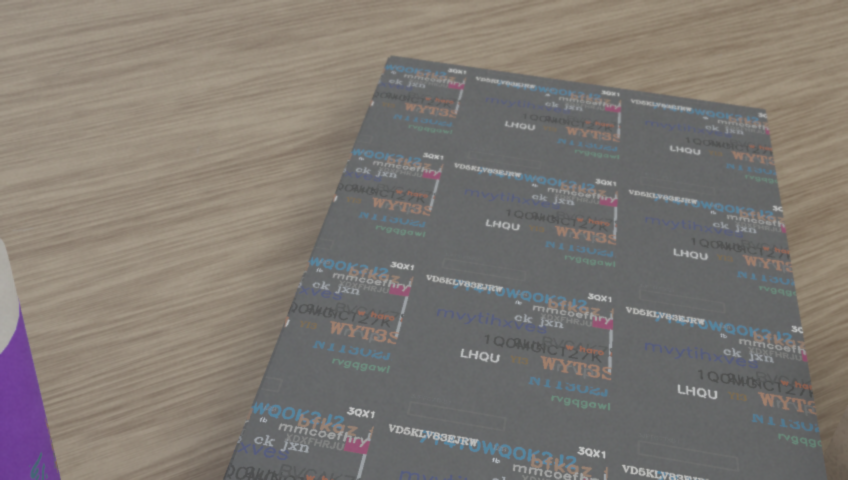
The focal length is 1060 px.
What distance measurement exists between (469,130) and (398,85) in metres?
0.04

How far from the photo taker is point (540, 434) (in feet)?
0.85

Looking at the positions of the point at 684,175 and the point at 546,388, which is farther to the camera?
the point at 684,175

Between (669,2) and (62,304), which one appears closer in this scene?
(62,304)

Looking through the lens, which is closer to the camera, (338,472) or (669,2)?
(338,472)

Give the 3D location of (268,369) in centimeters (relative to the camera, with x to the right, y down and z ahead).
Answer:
(-4.0, 3.3, 27.2)

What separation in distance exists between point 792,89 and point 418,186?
0.19m

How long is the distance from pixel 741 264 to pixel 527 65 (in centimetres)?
15.2

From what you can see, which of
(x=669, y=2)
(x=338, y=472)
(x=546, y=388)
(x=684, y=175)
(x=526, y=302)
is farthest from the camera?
(x=669, y=2)

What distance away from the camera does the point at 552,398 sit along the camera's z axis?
0.886 feet

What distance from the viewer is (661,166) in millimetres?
355

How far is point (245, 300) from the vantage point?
31.5 cm

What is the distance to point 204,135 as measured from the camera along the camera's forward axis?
0.38 metres

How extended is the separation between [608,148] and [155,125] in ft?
0.53

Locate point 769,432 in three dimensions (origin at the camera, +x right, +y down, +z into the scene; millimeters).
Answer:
(87, 48, 266)

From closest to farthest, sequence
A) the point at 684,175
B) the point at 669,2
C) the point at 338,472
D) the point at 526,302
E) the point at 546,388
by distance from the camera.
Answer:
the point at 338,472, the point at 546,388, the point at 526,302, the point at 684,175, the point at 669,2

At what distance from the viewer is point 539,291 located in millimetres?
302

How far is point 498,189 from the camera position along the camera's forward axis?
338mm

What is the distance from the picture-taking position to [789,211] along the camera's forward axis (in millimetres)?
369

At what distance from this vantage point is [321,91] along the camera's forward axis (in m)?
0.41

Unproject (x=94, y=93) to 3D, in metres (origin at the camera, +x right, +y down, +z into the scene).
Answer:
(-0.124, -0.055, 0.396)

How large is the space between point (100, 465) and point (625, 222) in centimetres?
16.9

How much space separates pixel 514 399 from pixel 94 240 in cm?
14.6
